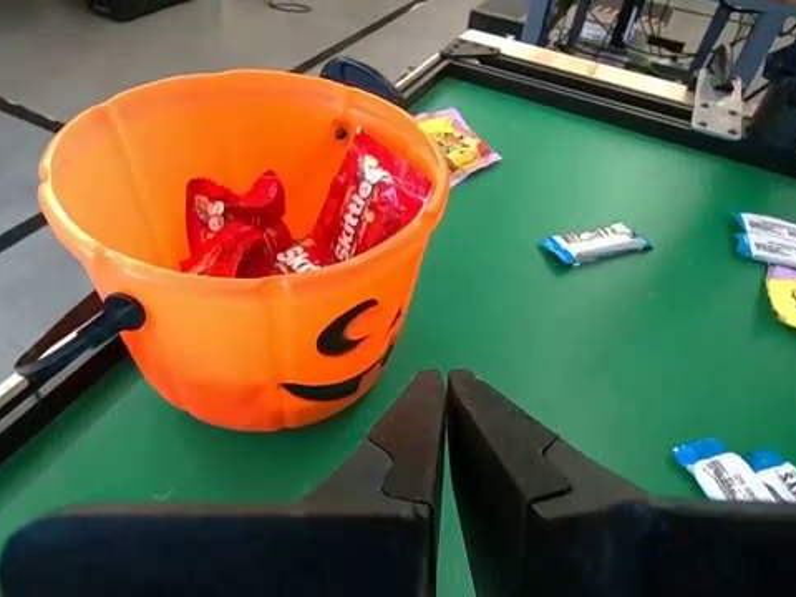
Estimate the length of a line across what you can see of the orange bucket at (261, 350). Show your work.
True size ≈ 18.6 cm
Edge pixels: (166, 398), (282, 74)
Size in the image = √((282 − 166)² + (398 − 74)²) = 344 px
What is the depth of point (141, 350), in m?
0.233
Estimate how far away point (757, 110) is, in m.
0.559
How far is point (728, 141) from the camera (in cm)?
56.0
